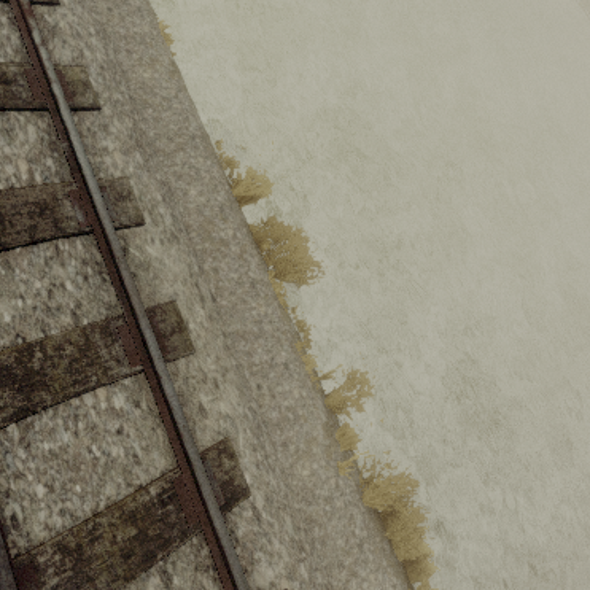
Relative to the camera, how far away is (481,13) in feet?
55.0

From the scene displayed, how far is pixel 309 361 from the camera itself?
6297 millimetres

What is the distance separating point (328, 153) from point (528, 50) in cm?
1366

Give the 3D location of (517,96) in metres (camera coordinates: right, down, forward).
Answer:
(7.03, -6.37, 15.79)

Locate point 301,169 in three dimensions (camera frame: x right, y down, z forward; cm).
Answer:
(10, -222, 865)

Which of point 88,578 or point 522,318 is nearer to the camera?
point 88,578

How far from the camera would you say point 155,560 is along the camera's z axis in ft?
14.1

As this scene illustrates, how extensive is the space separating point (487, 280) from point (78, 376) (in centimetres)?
874

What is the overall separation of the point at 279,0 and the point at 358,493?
946cm

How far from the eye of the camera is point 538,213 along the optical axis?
43.9 feet

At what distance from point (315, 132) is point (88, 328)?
6.23 metres

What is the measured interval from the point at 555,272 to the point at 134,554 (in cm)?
1164

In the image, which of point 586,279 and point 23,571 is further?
point 586,279

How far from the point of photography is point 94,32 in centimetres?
559

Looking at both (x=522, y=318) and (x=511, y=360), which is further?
(x=522, y=318)

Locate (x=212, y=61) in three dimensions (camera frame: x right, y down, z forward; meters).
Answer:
(-1.44, -4.06, 8.29)

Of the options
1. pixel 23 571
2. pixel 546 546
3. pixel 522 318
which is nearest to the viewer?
pixel 23 571

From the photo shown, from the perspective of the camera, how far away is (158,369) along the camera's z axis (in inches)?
180

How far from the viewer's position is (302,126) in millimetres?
9101

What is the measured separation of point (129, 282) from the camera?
183 inches

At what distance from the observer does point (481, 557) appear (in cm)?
786

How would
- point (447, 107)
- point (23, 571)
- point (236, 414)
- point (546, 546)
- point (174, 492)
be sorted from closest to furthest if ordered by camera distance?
point (23, 571)
point (174, 492)
point (236, 414)
point (546, 546)
point (447, 107)

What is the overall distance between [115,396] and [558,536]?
26.1 ft
